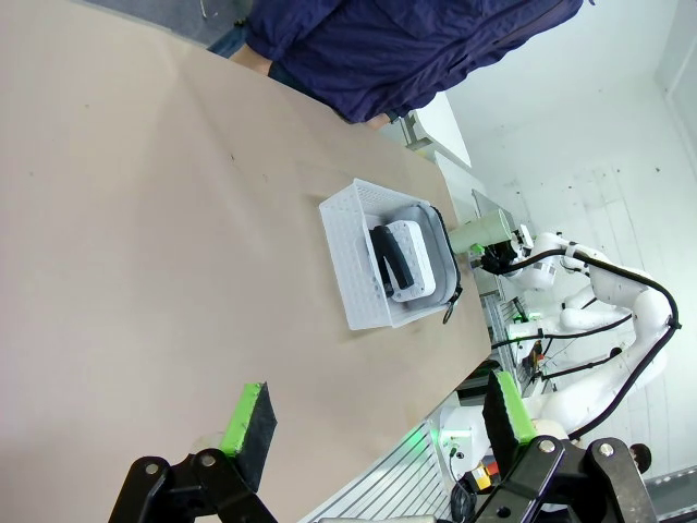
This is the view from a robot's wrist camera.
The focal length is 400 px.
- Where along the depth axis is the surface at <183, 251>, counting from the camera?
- ~36.6 centimeters
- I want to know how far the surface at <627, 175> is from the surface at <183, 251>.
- ~336.3 centimeters
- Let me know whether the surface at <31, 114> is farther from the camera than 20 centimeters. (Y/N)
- Y
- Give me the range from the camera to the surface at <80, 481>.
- ~21.6 centimeters
